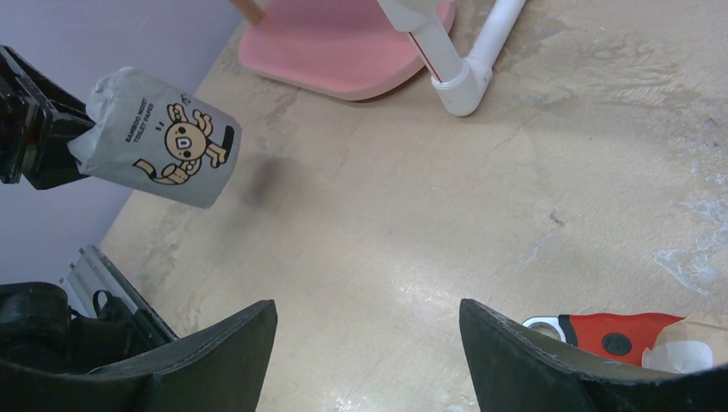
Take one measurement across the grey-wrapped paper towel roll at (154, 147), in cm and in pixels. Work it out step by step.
Physical size ~ 10.0 cm
Edges: (136, 188), (181, 90)
Apparent size = sqrt((181 - 136)**2 + (188 - 90)**2) = 108 px
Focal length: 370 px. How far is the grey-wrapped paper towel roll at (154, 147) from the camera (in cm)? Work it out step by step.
Distance = focal length * physical size / apparent size = 370 * 10.0 / 108 = 34.3 cm
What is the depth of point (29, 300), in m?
0.373
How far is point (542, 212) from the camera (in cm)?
27.5
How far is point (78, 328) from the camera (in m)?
0.410
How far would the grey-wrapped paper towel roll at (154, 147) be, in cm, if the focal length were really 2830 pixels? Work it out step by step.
Distance = focal length * physical size / apparent size = 2830 * 10.0 / 108 = 262.0 cm
